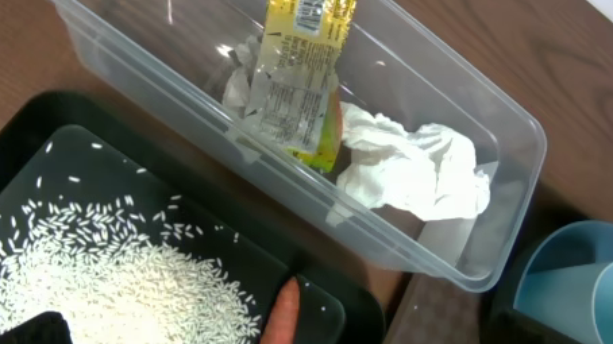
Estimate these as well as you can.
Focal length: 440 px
The distance from the camera to pixel <488, 278> is 26.9cm.
Taking depth into account, pixel <166, 10> and pixel <434, 10> are 25.3cm apart.
Pixel <122, 309> has a depth from the camera of 27.3cm.
From the lens, pixel <134, 212> is about 28.9cm away.
